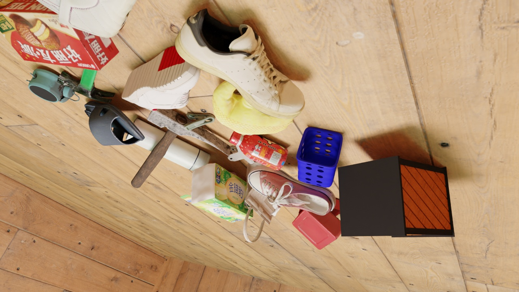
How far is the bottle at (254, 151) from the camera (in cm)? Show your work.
Edge pixels: (228, 141), (287, 153)
True span across the line of sight ≈ 14.3 cm
Span in the image = √((287 - 228)² + (153 - 141)²) = 60 px
Focal length ≈ 370 px
Distance = focal length × true span / span in the image = 370 × 14.3 / 60 = 88.2 cm
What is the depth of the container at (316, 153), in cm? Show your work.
Edge pixels: (324, 129), (310, 184)
True span across the line of sight ≈ 12.4 cm
Span in the image = √((324 - 310)² + (184 - 129)²) = 57 px
Distance = focal length × true span / span in the image = 370 × 12.4 / 57 = 80.5 cm
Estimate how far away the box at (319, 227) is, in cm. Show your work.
Edge pixels: (337, 198), (319, 249)
True span across the line of sight ≈ 16.2 cm
Span in the image = √((337 - 319)² + (249 - 198)²) = 54 px
Distance = focal length × true span / span in the image = 370 × 16.2 / 54 = 111.0 cm
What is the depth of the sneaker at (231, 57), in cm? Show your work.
Edge pixels: (185, 22), (304, 104)
True span across the line of sight ≈ 23.5 cm
Span in the image = √((304 - 185)² + (104 - 22)²) = 145 px
Distance = focal length × true span / span in the image = 370 × 23.5 / 145 = 60.0 cm
